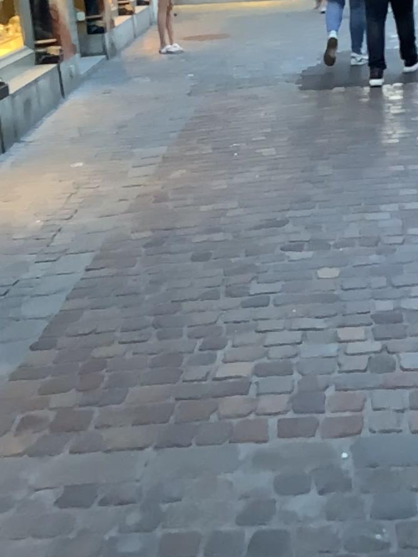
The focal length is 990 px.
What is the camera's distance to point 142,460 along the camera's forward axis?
2.55 metres

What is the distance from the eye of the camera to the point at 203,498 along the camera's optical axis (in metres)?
2.34

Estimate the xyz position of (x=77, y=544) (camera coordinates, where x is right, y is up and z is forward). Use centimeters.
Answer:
(-28, -57, 225)

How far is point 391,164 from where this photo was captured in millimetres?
4917

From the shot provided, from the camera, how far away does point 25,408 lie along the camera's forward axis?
2914mm

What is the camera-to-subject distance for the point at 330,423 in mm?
2600

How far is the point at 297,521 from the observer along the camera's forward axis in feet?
7.24

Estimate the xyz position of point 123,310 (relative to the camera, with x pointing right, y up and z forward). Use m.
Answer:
(-0.30, -0.11, 3.56)

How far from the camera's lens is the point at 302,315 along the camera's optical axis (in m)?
3.30

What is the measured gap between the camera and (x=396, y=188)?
179 inches

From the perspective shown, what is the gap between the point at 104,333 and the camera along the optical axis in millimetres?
3373
